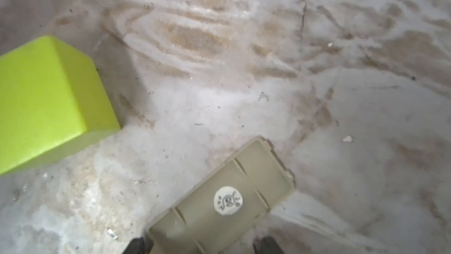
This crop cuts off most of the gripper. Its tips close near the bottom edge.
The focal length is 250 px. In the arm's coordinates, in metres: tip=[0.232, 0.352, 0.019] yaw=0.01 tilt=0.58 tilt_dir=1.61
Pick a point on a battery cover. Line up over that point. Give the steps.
Battery cover: at (223, 200)
Going straight down, the gripper lands at: (200, 246)
Offset right in the image ≈ 0.009 m
Offset up in the image ≈ 0.016 m
Image right, in the arm's axes = (cos(yaw), sin(yaw)) = (cos(0.01), sin(0.01)) = (1.000, 0.010)
Image up, in the arm's axes = (-sin(yaw), cos(yaw)) = (-0.010, 1.000)
Move = offset right × image right + offset up × image up = 0.009 × (1.000, 0.010) + 0.016 × (-0.010, 1.000) = (0.009, 0.016) m
Target = tip + move = (0.232, 0.352) + (0.009, 0.016) = (0.241, 0.368) m
Distance to move = √(0.009² + 0.016²) = 0.018 m
Lined up already (within 0.02 m)? 0.018 < 0.02, so yes
